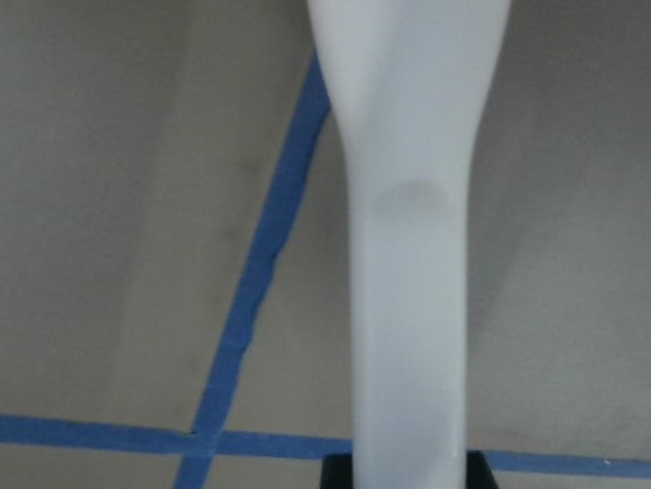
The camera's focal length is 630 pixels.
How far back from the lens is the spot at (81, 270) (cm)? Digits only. 16.7
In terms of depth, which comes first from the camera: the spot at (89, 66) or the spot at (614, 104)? spot at (89, 66)
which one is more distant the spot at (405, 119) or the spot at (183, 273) spot at (183, 273)
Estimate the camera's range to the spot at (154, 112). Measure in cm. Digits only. 15.5
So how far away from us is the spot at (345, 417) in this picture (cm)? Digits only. 21.4
